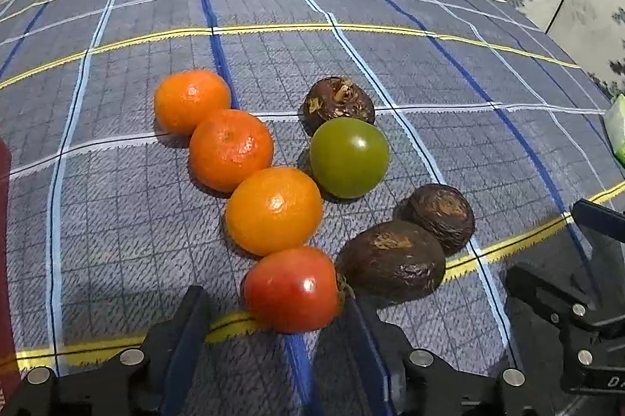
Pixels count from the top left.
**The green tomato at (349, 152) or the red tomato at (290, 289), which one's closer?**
That's the red tomato.

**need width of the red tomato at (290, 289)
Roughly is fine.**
I'd put it at 0.03 meters.

